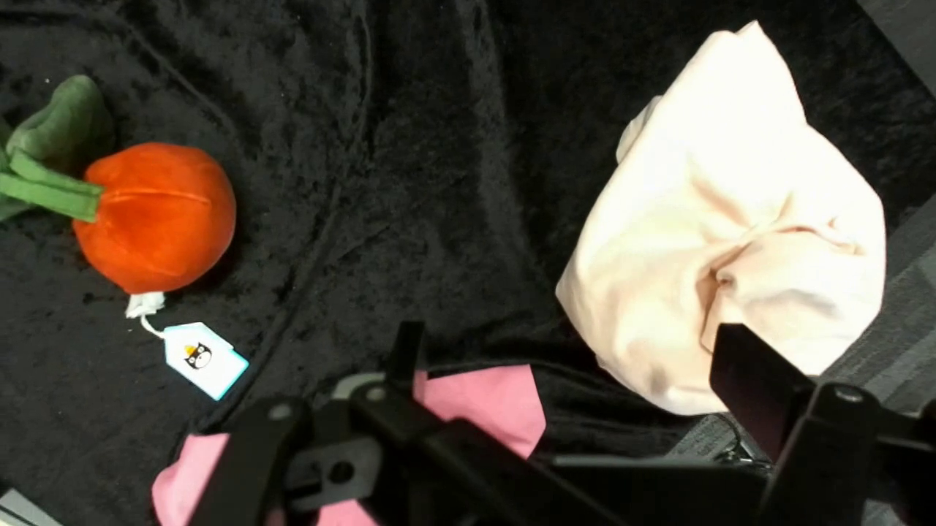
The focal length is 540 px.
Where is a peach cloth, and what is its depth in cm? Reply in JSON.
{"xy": [731, 211], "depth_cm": 30.2}
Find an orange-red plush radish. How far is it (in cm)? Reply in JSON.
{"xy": [157, 218], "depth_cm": 26.6}
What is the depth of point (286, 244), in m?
0.336
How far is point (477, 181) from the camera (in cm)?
33.8
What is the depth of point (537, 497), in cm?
7.7
